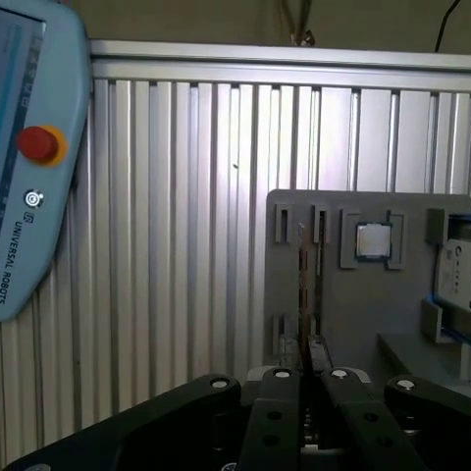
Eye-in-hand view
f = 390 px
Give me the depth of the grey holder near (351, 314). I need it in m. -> about 0.392 m
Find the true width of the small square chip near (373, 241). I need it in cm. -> about 3.3 cm
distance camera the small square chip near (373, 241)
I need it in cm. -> about 37.3 cm
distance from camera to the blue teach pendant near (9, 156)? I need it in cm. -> about 34.8 cm
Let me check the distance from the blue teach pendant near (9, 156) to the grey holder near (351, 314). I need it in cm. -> about 35.5 cm
